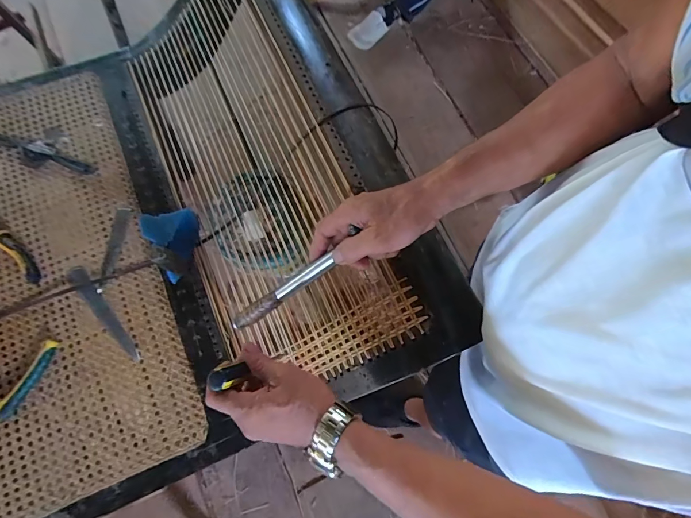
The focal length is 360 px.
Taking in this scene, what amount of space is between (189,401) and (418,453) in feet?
1.145

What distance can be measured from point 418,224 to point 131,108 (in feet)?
2.003

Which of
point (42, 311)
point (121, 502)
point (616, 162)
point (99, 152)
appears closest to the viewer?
point (616, 162)

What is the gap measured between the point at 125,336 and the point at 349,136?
1.437 feet

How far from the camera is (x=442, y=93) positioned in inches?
59.96

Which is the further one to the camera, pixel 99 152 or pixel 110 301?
pixel 99 152

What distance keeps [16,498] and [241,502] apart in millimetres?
804

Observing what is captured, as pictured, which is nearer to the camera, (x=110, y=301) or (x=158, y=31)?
(x=110, y=301)

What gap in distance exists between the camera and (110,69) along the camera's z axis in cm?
68.5

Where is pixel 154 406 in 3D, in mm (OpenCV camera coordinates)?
(-269, 208, 511)

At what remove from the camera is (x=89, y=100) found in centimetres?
66.7

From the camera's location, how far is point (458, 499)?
27.6cm

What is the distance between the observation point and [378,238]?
34.8 cm

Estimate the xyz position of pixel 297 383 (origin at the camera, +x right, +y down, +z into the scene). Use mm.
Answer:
(-48, 124, 361)

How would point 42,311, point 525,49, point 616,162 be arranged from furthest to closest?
point 525,49 > point 42,311 > point 616,162

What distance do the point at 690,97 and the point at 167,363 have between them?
23.86 inches

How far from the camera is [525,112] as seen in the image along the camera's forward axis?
363 mm

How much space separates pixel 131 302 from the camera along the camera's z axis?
21.77 inches

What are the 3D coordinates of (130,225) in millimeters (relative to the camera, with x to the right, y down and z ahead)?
(-352, -55, 593)

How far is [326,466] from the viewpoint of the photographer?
333mm

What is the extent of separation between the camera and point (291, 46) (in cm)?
53.7

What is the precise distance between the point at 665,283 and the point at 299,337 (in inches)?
15.66

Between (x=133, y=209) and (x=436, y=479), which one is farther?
(x=133, y=209)
